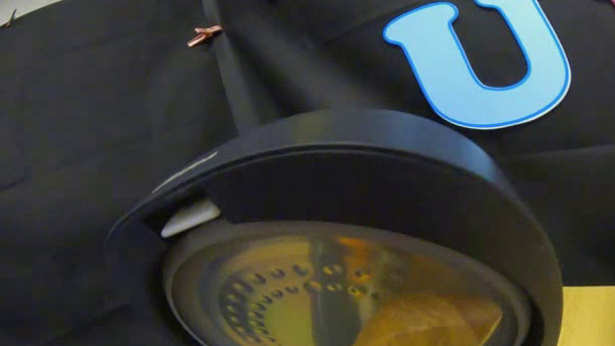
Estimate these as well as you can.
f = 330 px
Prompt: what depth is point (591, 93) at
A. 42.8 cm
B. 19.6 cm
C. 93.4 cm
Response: A.

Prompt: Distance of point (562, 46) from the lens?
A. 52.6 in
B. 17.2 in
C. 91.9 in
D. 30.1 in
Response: B.

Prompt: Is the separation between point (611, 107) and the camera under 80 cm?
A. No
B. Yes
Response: B.

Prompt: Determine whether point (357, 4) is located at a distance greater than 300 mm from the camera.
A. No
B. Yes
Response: B.

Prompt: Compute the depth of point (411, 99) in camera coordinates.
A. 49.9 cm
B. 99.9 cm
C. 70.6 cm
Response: C.

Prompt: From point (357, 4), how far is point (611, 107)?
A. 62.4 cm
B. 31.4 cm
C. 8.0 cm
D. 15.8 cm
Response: A.

